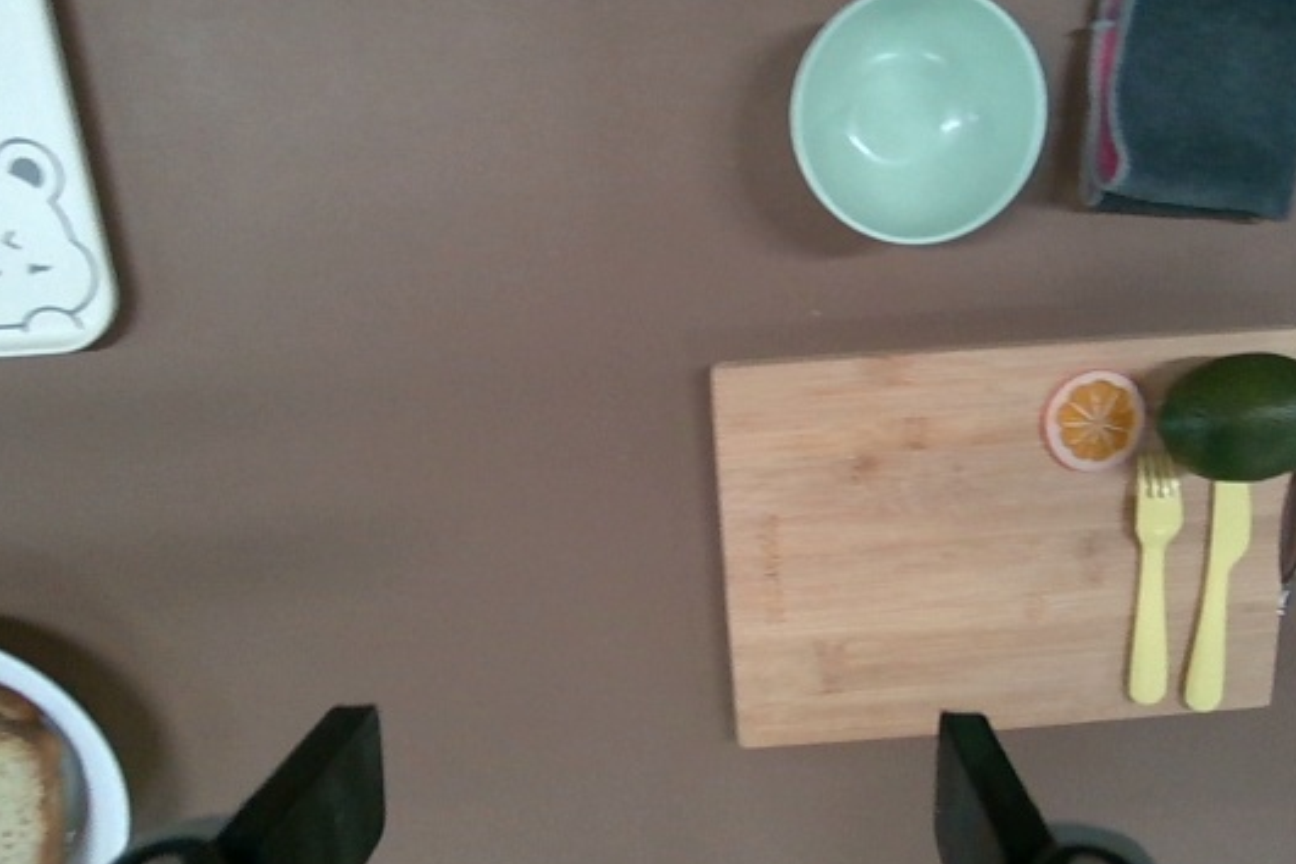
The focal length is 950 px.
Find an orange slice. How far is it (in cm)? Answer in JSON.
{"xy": [1097, 418], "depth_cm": 52.3}
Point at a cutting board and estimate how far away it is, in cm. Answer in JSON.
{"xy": [923, 569], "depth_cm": 54.7}
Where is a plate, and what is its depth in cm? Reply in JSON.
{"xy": [93, 777], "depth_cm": 55.1}
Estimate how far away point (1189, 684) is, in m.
0.567
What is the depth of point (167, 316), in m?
0.513
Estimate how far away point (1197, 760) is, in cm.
59.7
